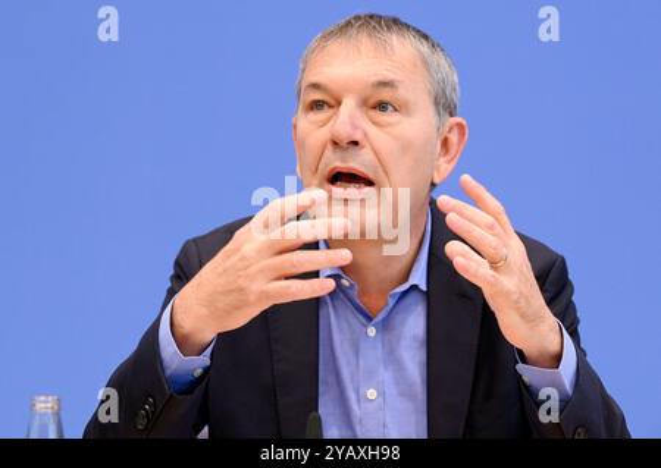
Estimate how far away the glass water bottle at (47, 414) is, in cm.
323.3
